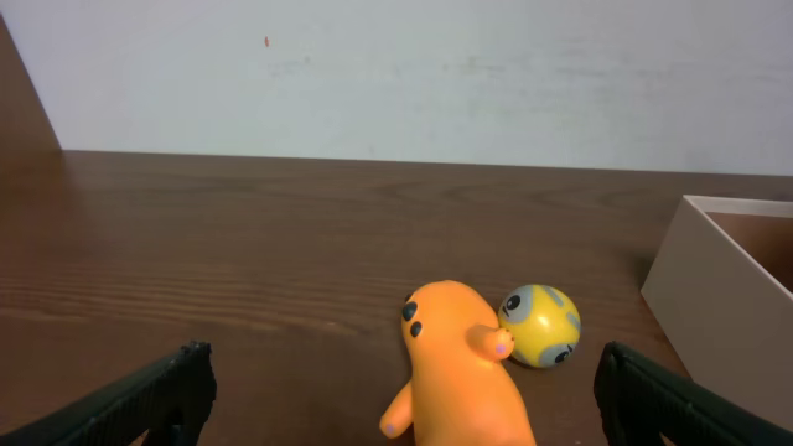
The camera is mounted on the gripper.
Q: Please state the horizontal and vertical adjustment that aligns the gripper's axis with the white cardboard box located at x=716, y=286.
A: Right 22.3 centimeters and down 9.0 centimeters
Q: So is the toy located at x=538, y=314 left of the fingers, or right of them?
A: Right
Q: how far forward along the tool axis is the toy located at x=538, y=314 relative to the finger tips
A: 15.4 centimeters
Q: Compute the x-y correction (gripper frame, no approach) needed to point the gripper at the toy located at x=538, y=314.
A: Right 9.8 centimeters and down 10.8 centimeters
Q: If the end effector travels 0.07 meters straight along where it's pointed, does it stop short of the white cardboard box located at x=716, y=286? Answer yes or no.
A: Yes
